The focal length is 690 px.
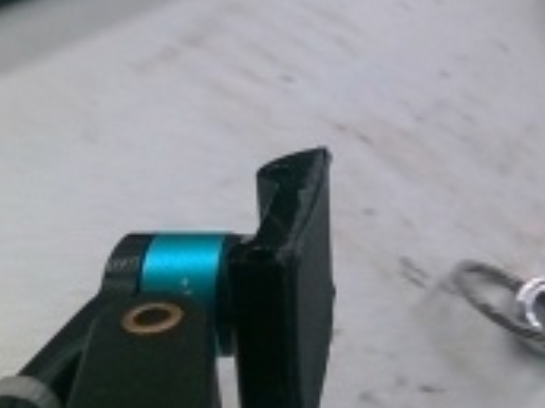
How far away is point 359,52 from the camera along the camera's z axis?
223 mm

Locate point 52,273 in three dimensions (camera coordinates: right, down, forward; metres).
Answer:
(-0.046, 0.015, 0.158)

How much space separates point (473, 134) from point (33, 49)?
12.9 cm

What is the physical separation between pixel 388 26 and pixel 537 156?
2.78 inches

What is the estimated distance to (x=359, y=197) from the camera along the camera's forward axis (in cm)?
18.1

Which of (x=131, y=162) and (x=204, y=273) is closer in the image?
(x=204, y=273)

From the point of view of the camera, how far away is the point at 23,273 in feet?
0.516

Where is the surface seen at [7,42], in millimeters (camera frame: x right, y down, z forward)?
(-72, -45, 205)

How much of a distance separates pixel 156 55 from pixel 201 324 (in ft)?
0.495

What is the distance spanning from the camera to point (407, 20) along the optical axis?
239 millimetres

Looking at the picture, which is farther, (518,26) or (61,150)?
(518,26)

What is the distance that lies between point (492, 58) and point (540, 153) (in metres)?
0.046

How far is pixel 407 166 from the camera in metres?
0.191

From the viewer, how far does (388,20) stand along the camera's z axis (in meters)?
0.237

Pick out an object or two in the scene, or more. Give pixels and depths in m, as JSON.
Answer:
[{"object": "clip", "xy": [508, 298], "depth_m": 0.164}]

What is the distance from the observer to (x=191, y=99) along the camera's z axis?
198mm

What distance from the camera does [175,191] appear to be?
176 mm

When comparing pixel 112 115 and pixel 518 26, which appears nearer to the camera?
pixel 112 115
